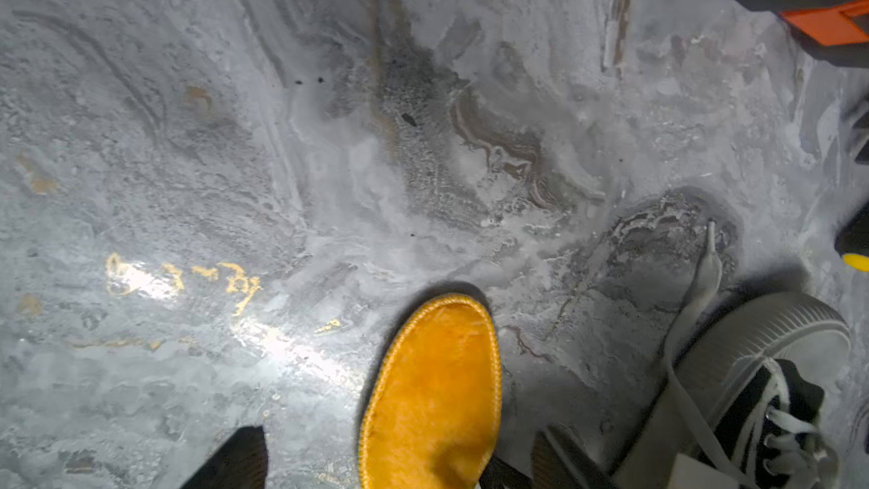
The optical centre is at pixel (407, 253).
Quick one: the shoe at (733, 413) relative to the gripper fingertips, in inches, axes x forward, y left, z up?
(5.4, -8.2, -2.0)
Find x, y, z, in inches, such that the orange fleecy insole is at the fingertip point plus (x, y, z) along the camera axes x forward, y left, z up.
(4.4, -0.6, -1.8)
